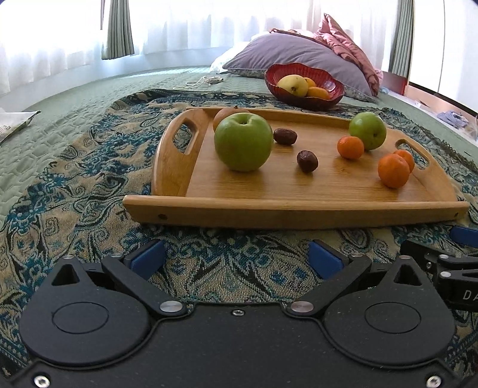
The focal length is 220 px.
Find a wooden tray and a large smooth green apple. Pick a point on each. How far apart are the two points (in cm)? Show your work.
Wooden tray: pixel (194, 190), depth ≈ 19.6 cm
Large smooth green apple: pixel (243, 136), depth ≈ 19.3 cm
Offset in the image plane ≈ 6.4 cm
Depth offset = 19.6 − 19.3 = 0.3 cm
Distance = √(offset in the image plane² + depth offset²) = √(6.4² + 0.3²) = 6.4 cm
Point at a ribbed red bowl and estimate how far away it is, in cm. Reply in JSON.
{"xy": [276, 72], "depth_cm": 55.1}
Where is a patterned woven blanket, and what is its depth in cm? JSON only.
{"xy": [72, 210], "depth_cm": 17.0}
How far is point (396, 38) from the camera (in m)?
1.127
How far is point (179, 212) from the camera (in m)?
0.154
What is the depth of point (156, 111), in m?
0.405
